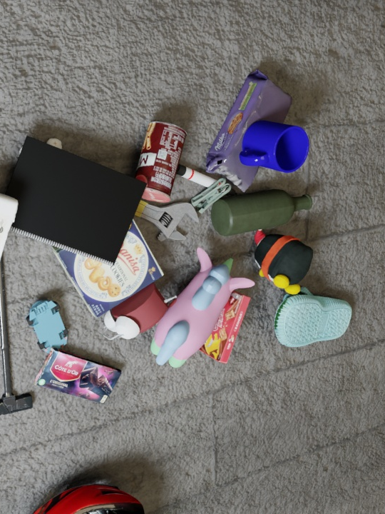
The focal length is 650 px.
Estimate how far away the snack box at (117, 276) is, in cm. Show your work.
Opposite edges: (73, 286), (147, 243)
Physical size ≈ 14.7 cm
Size in pixels = √((147 - 73)² + (286 - 243)²) = 86 px
Depth = focal length × physical size / size in pixels = 650 × 14.7 / 86 = 111.1 cm
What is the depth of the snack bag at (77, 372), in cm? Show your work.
Opposite edges: (43, 366), (113, 388)
Physical size ≈ 13.2 cm
Size in pixels = √((113 - 43)² + (388 - 366)²) = 73 px
Depth = focal length × physical size / size in pixels = 650 × 13.2 / 73 = 117.5 cm
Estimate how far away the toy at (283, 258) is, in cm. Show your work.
Opposite edges: (290, 235), (290, 294)
Physical size ≈ 11.5 cm
Size in pixels = 294 - 235 = 59 px
Depth = focal length × physical size / size in pixels = 650 × 11.5 / 59 = 126.7 cm
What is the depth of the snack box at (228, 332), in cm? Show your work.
Opposite edges: (247, 296), (212, 358)
Physical size ≈ 13.6 cm
Size in pixels = √((247 - 212)² + (358 - 296)²) = 71 px
Depth = focal length × physical size / size in pixels = 650 × 13.6 / 71 = 124.5 cm
